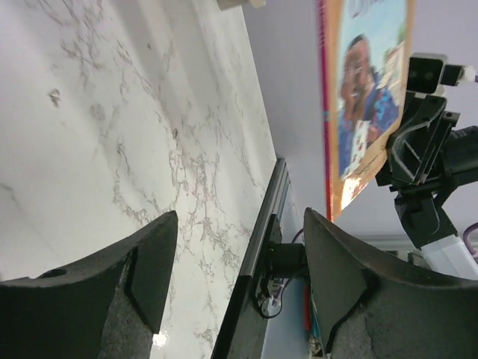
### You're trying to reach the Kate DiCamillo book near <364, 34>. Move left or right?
right

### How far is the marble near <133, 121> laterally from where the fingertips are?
8.8 cm left

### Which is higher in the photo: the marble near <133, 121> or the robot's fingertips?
the marble near <133, 121>

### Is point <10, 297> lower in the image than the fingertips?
yes

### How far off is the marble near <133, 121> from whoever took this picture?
23.8 cm

